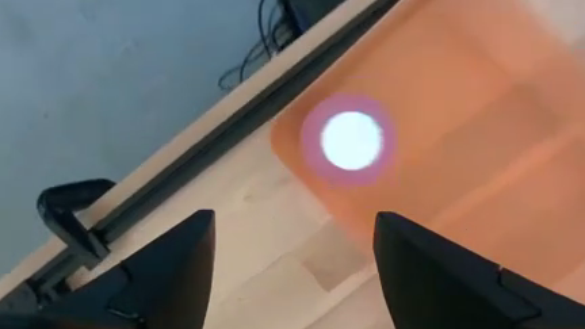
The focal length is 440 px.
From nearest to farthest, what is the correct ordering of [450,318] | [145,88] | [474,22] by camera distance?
1. [450,318]
2. [474,22]
3. [145,88]

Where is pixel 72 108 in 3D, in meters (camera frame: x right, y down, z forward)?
(-0.656, -0.165, 1.243)

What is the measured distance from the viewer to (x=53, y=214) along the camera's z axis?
0.35 meters

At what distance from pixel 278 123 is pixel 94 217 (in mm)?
181

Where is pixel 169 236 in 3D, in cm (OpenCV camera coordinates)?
(-2.5, 1.4, 8.7)

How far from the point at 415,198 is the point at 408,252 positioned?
0.952ft

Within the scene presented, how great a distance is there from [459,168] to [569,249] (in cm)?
10.4

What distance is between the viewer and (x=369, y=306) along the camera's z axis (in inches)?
14.82

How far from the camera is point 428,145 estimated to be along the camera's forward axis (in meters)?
0.37

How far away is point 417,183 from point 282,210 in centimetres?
11.3

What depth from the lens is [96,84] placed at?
1.24m

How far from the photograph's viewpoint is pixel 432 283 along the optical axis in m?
0.08

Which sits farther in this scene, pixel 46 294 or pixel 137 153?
pixel 137 153

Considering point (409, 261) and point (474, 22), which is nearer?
point (409, 261)

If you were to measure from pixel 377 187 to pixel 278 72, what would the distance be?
0.410 feet

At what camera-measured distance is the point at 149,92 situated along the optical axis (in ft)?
4.02

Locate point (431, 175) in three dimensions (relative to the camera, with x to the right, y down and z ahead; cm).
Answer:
(11.1, 0.9, 36.8)

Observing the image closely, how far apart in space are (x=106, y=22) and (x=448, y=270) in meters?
1.36

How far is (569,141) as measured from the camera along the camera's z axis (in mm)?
360

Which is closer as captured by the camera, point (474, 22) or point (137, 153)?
point (474, 22)

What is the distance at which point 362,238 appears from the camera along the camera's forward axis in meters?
0.37

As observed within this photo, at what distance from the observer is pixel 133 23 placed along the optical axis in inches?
48.22

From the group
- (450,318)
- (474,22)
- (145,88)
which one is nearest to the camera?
(450,318)
